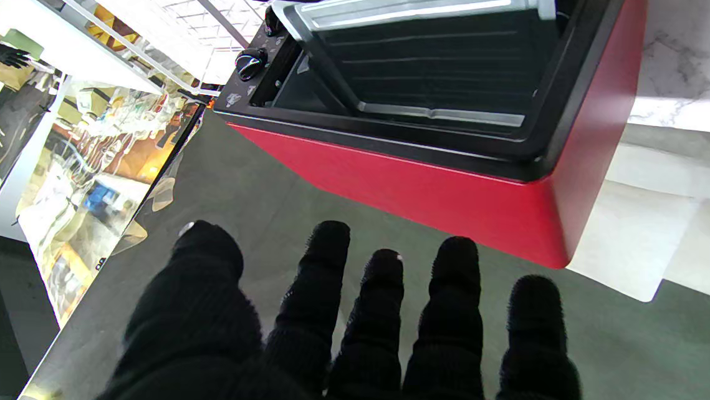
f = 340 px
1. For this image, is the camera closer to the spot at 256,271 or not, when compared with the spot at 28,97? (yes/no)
yes
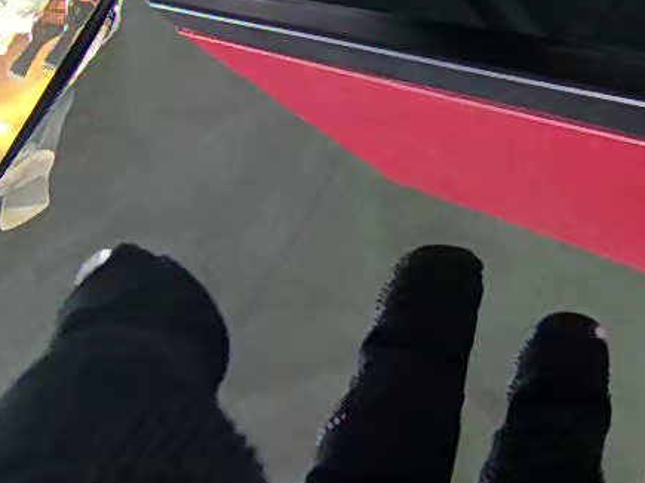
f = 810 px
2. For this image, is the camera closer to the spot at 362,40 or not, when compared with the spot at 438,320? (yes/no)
no
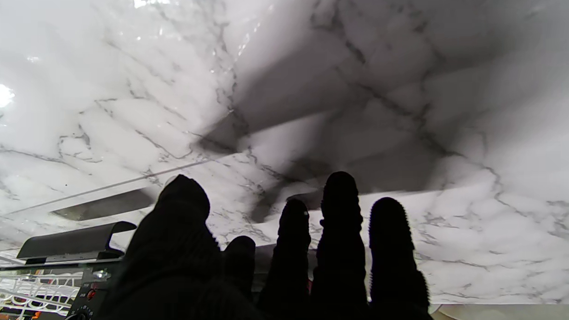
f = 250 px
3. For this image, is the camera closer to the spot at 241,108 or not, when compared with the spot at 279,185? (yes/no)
yes
